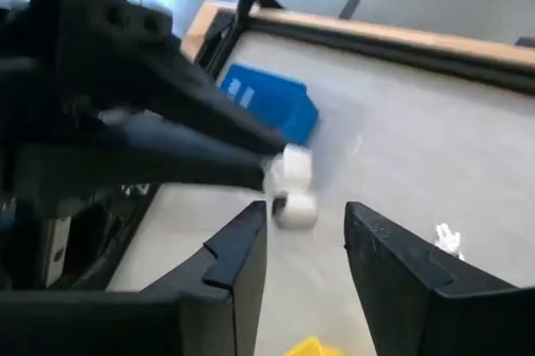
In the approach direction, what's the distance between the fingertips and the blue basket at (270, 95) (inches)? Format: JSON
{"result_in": 15.4}

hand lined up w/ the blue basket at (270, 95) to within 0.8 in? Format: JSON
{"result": false}

